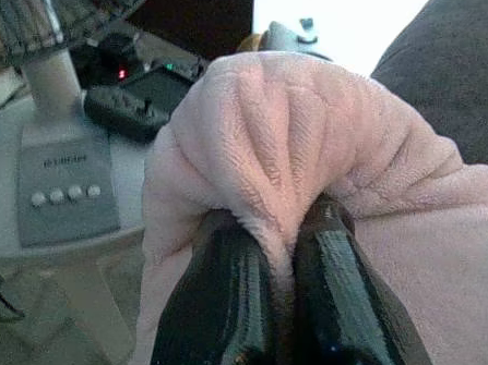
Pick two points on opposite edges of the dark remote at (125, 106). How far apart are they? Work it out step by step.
Actual size: about 5.2 cm
Edges: (113, 132), (132, 93)
Size in the image = sqrt((132 - 113)^2 + (132 - 93)^2) = 43 px
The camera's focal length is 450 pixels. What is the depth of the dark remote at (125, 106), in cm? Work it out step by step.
Distance = focal length * actual size / size in the image = 450 * 5.2 / 43 = 54.4 cm
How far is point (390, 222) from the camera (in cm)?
11.0
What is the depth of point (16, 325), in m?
0.858
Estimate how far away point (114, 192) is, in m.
0.479
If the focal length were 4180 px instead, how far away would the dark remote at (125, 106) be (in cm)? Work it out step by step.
Distance = focal length * actual size / size in the image = 4180 * 5.2 / 43 = 505.5 cm
